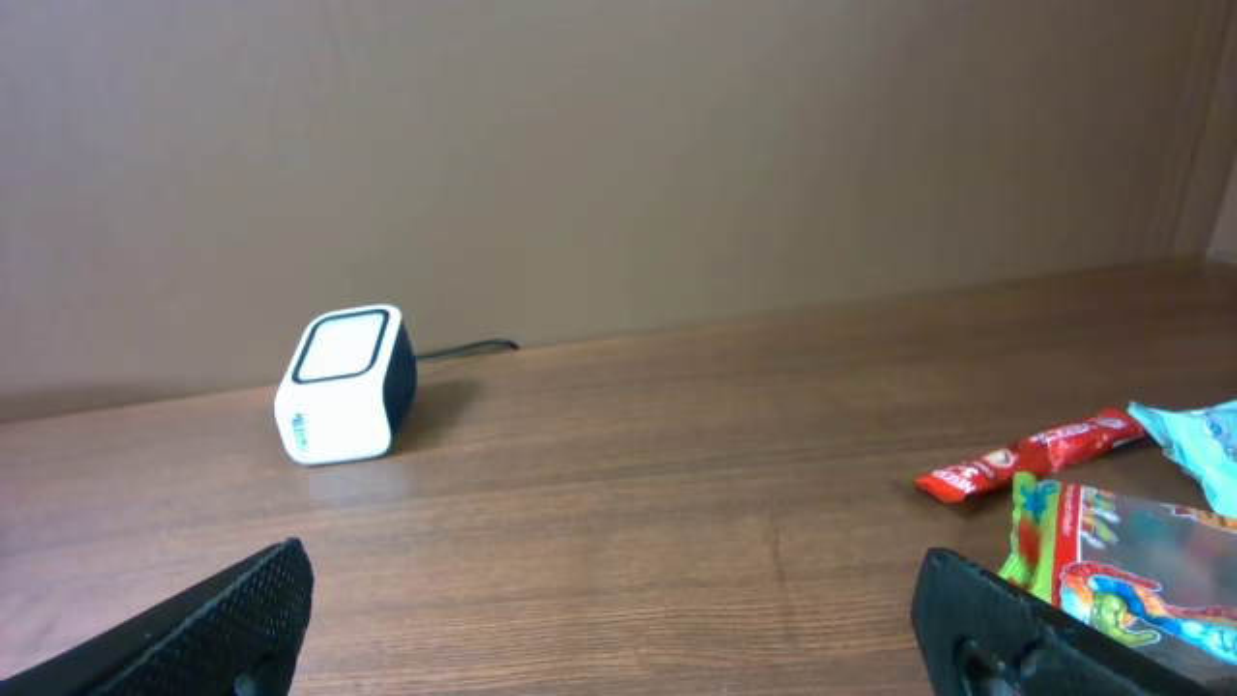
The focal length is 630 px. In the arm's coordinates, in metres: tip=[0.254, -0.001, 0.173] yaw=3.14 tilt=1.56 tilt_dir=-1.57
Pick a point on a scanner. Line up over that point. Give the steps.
Scanner: pixel (348, 383)
Spot straight below the gripper: below the picture
Gap right in the picture ≈ -0.228 m
Gap up in the picture ≈ 0.352 m
Picture right, in the arm's axes = (cos(yaw), sin(yaw)) = (cos(3.14), sin(3.14)) = (-1.000, 0.002)
Picture up, in the arm's axes = (-sin(yaw), cos(yaw)) = (-0.002, -1.000)
Move = gap right × picture right + gap up × picture up = -0.228 × (-1.000, 0.002) + 0.352 × (-0.002, -1.000) = (0.227, -0.352) m
Goal = tip + move = (0.254, -0.001) + (0.227, -0.352) = (0.481, -0.353) m
Distance to move = √(0.227² + (-0.352)²) = 0.419 m
Lined up already (within 0.02 m)? 0.419 ≥ 0.02, so no
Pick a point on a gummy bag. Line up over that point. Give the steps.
Gummy bag: pixel (1121, 561)
Spot straight below the gripper: below the picture
Gap right in the picture ≈ 0.198 m
Gap up in the picture ≈ 0.134 m
Picture right, in the arm's axes = (cos(yaw), sin(yaw)) = (cos(3.14), sin(3.14)) = (-1.000, 0.002)
Picture up, in the arm's axes = (-sin(yaw), cos(yaw)) = (-0.002, -1.000)
Move = gap right × picture right + gap up × picture up = 0.198 × (-1.000, 0.002) + 0.134 × (-0.002, -1.000) = (-0.198, -0.134) m
Goal = tip + move = (0.254, -0.001) + (-0.198, -0.134) = (0.056, -0.135) m
Distance to move = √((-0.198)² + (-0.134)²) = 0.239 m
Lined up already (within 0.02 m)? 0.239 ≥ 0.02, so no
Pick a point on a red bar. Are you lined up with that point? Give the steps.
Red bar: pixel (1025, 455)
Spot straight below the gripper: below the picture
Gap right in the picture ≈ 0.217 m
Gap up in the picture ≈ 0.234 m
Picture right, in the arm's axes = (cos(yaw), sin(yaw)) = (cos(3.14), sin(3.14)) = (-1.000, 0.002)
Picture up, in the arm's axes = (-sin(yaw), cos(yaw)) = (-0.002, -1.000)
Move = gap right × picture right + gap up × picture up = 0.217 × (-1.000, 0.002) + 0.234 × (-0.002, -1.000) = (-0.217, -0.234) m
Goal = tip + move = (0.254, -0.001) + (-0.217, -0.234) = (0.037, -0.235) m
Distance to move = √((-0.217)² + (-0.234)²) = 0.319 m
Lined up (within 0.02 m)? 0.319 ≥ 0.02, so no
